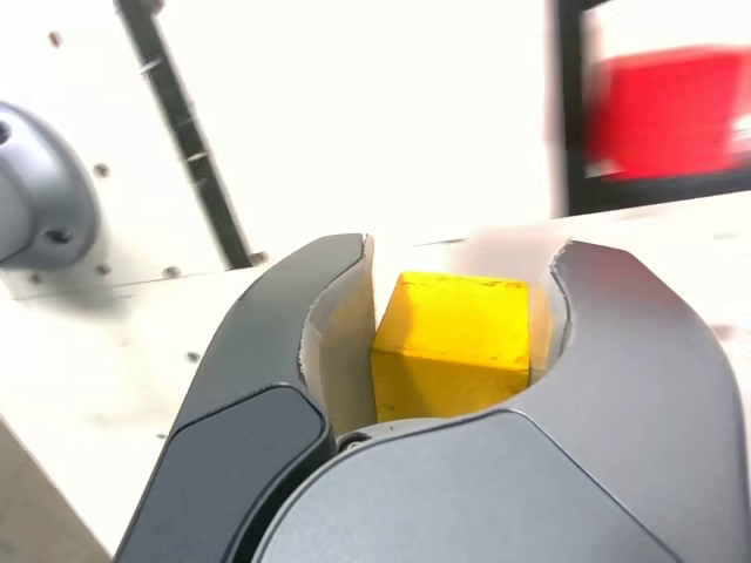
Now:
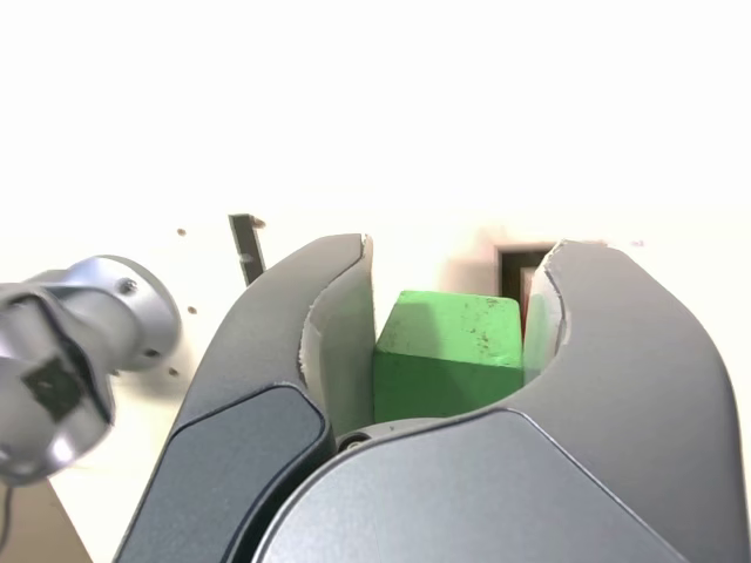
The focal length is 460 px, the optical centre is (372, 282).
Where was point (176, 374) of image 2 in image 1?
[103, 273]
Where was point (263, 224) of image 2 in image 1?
[161, 6]
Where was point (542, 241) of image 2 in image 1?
out of view
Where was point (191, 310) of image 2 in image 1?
[101, 169]
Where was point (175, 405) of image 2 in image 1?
[113, 318]
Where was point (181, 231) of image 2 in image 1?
[55, 37]
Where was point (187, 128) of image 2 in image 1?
out of view
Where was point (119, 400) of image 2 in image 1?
[47, 319]
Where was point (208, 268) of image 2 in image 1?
[105, 95]
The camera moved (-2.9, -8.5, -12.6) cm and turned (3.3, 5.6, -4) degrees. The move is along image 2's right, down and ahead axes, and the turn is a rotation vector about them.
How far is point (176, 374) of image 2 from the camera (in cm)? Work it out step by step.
Same point in image 1: (103, 273)
Lens distortion: small
Without the rotation = (103, 273) rotated by (-3.3, -5.6, 4) degrees = (39, 278)
Disparity in x = 39 - 176 = -137 px
Pixels from centre = 39 - 372 = -333 px
Depth = (focal length * move right - pixels from centre * move ahead) / disparity = (460 * (-2.9) - (-333) * (-12.6)) / (-137) = (-1334 - 4195.8) / (-137) = -5529.8 / (-137) = 40.4 cm
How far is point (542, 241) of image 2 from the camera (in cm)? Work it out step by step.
Same point in image 1: out of view, so can't triangulate
Depth by eye: about 31.3 cm
